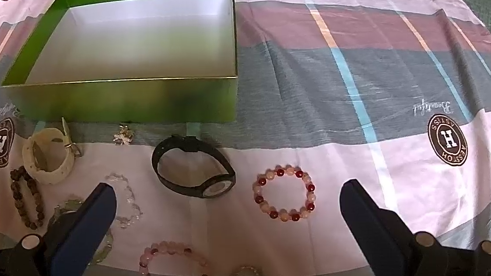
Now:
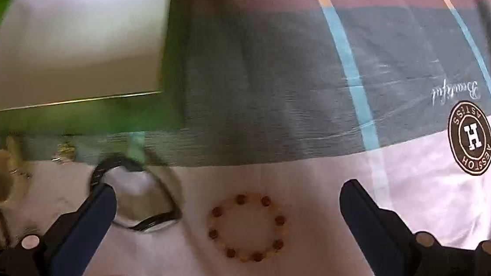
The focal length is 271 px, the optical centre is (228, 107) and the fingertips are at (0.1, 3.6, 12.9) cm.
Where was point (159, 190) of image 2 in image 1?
[213, 165]
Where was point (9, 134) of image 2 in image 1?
[61, 117]
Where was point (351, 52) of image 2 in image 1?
[352, 78]
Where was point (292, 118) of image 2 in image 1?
[314, 118]
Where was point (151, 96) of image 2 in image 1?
[225, 82]
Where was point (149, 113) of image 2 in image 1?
[209, 104]
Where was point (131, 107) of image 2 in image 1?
[192, 98]
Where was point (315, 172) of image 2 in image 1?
[333, 153]
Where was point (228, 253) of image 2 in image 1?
[271, 215]
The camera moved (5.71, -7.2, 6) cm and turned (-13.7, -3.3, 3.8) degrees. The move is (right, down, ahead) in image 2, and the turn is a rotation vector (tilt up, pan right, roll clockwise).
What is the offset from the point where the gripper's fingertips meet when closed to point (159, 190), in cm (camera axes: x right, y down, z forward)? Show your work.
Same point in image 1: (213, 165)
Lens distortion: small
With the camera's turn undone = (213, 165) rotated by (13.7, 3.3, -3.8) degrees = (231, 100)
Disparity in y = 100 - 190 = -90 px
Pixels from centre = 100 - 107 = -7 px
Depth = (focal length * move down - pixels from centre * move ahead) / disparity = (271 * (-7.2) - (-7) * 6) / (-90) = (-1951.2 - (-42)) / (-90) = -1909.2 / (-90) = 21.2 cm
Right of the camera ≈ -5.7 cm
Down from the camera ≈ 6.9 cm
From the fingertips = (right, down, depth) - fingertips = (-5.7, 6.9, 21.2) - (0.1, 3.6, 12.9) = (-5.8, 3.3, 8.3) cm
Is that point where the fingertips would close? no
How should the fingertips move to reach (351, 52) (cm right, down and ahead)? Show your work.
Same point in image 1: (352, 78)
Lens distortion: significant, but it mostly cancels in the depth
With the camera's turn undone = (352, 78) rotated by (13.7, 3.3, -3.8) degrees = (375, -2)
Disparity in y = -2 - 52 = -54 px
Pixels from centre = -2 - 107 = -109 px
Depth = (focal length * move down - pixels from centre * move ahead) / disparity = (271 * (-7.2) - (-109) * 6) / (-54) = (-1951.2 - (-654)) / (-54) = -1297.2 / (-54) = 24.0 cm
Right of the camera ≈ 12.0 cm
Down from the camera ≈ -5.4 cm
From the fingertips = (right, down, depth) - fingertips = (12.0, -5.4, 24.0) - (0.1, 3.6, 12.9) = (11.9, -9.0, 11.1) cm
Is that point where the fingertips would close? no
